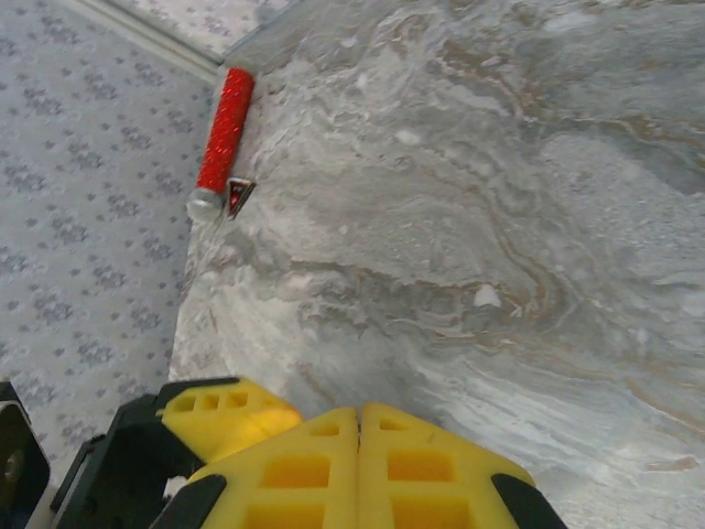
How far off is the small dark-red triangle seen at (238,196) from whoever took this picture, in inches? 23.8 in
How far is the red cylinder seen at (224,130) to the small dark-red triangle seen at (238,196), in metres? 0.099 m
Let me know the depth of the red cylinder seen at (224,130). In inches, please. 24.1 in
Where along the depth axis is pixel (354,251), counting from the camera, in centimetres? 43.9 cm
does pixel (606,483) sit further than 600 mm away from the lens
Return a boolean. false
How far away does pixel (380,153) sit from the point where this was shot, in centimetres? 43.9 cm
